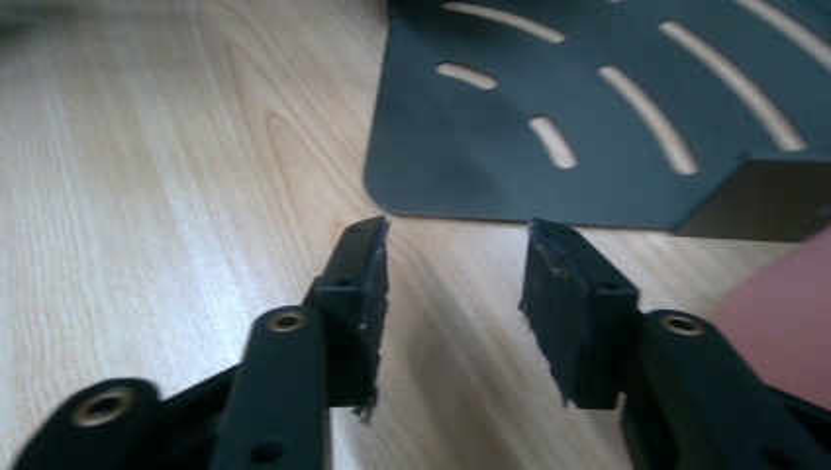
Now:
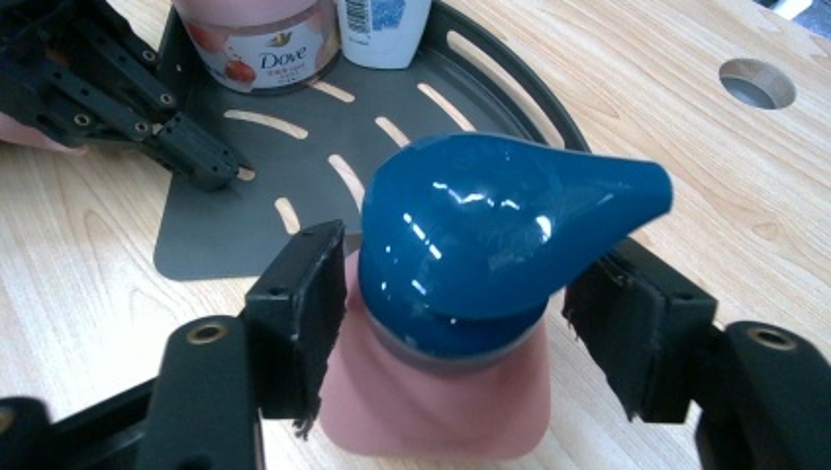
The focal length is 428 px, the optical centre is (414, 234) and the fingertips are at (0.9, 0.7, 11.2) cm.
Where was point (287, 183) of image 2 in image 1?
[546, 98]
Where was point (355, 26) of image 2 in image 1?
out of view
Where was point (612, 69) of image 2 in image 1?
out of view
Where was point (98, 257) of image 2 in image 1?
[286, 173]
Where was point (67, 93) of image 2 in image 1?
out of view
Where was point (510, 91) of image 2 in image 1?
out of view
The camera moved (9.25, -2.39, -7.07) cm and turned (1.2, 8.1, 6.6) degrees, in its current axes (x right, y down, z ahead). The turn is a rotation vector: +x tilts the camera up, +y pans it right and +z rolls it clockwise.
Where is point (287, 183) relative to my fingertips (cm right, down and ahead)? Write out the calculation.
Same point in image 1: (546, 98)
Lens distortion: small
With the camera's turn undone = (546, 98) rotated by (-1.2, -8.1, -6.6) degrees = (466, 101)
Parallax in x = 466 - 287 = 179 px
Pixels from centre = 466 - 414 = 52 px
Depth = (focal length × move right - pixels from centre × move ahead) / parallax = (428 × 9.25 - 52 × (-7.07)) / 179 = (3959 - (-367.64)) / 179 = 4326.64 / 179 = 24.2 cm
Right of the camera = (x - centre x) × depth / focal length = (287 - 414) × 24.2 / 428 = -7.2 cm
Down from the camera = (y - centre y) × depth / focal length = (183 - 234) × 24.2 / 428 = -2.9 cm
From the fingertips = (right, down, depth) - fingertips = (-7.2, -2.9, 24.2) - (0.9, 0.7, 11.2) = (-8.1, -3.6, 13.0) cm
Would closing now pinch that exact spot? no
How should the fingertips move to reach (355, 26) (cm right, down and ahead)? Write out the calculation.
Same point in image 1: out of view, so can't triangulate
Depth ≈ 25.7 cm
Right of the camera = (x - centre x) × depth / focal length = (355 - 414) × 25.7 / 428 = -3.5 cm
Down from the camera = (y - centre y) × depth / focal length = (26 - 234) × 25.7 / 428 = -12.5 cm
From the fingertips = (right, down, depth) - fingertips = (-3.5, -12.5, 25.7) - (0.9, 0.7, 11.2) = (-4.4, -13.2, 14.5) cm
Would closing now pinch that exact spot? no
